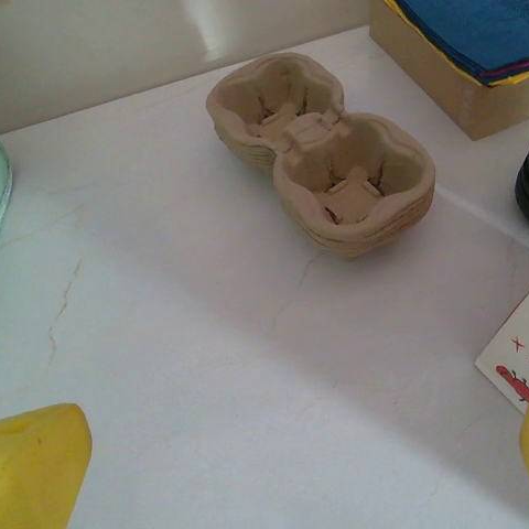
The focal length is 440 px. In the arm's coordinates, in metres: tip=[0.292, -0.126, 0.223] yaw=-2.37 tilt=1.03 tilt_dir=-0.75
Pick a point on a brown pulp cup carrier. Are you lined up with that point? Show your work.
Brown pulp cup carrier: at (353, 179)
Going straight down, the gripper lands at: (338, 503)
Error right in the image ≈ 0.029 m
Error up in the image ≈ 0.234 m
Image right, in the arm's axes = (cos(yaw), sin(yaw)) = (cos(-2.37), sin(-2.37)) = (-0.717, -0.697)
Image up, in the arm's axes = (-sin(yaw), cos(yaw)) = (0.697, -0.717)
Move = error right × image right + error up × image up = 0.029 × (-0.717, -0.697) + 0.234 × (0.697, -0.717) = (0.142, -0.188) m
New position = tip + move = (0.292, -0.126) + (0.142, -0.188) = (0.434, -0.314) m
Length of the move = √(0.142² + (-0.188)²) = 0.236 m
Lined up (within 0.02 m)? 0.236 ≥ 0.02, so no
